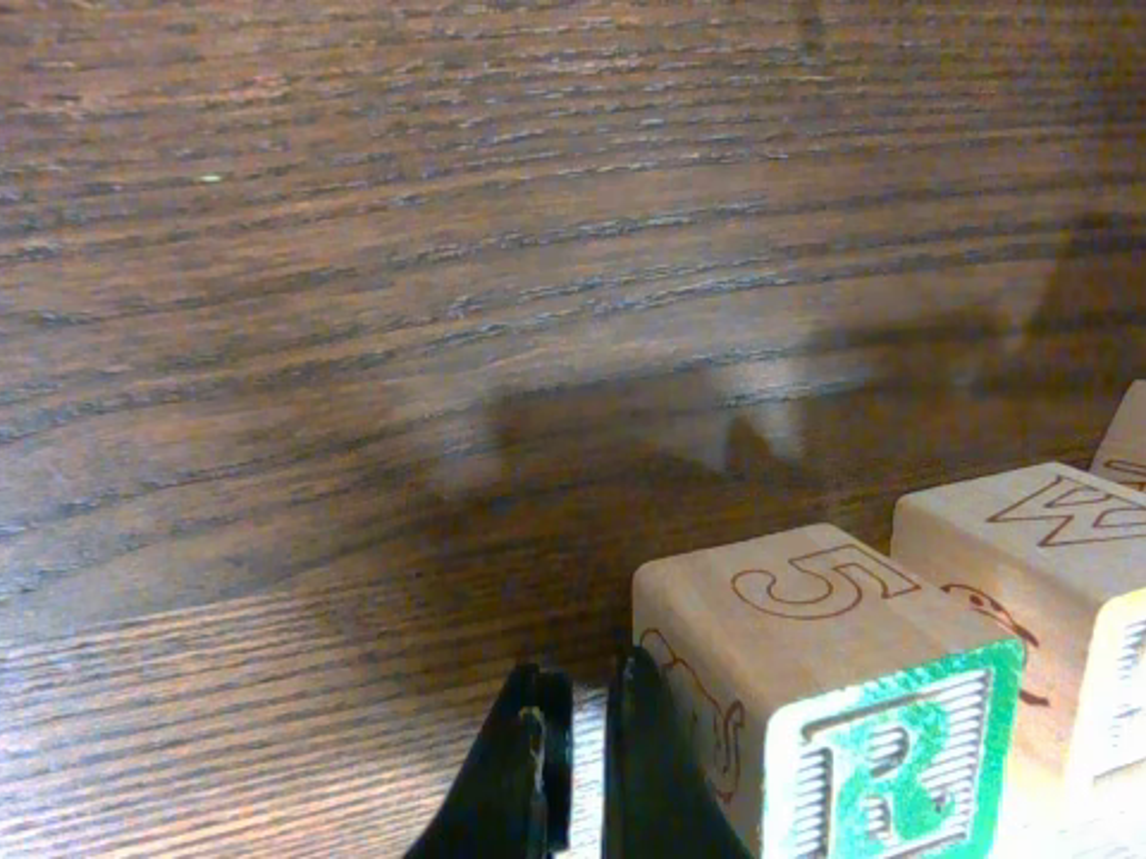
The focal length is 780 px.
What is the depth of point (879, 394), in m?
0.102
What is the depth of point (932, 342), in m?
0.102
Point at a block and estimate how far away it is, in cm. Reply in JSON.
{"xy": [841, 678], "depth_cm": 7.3}
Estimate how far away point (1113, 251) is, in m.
0.108
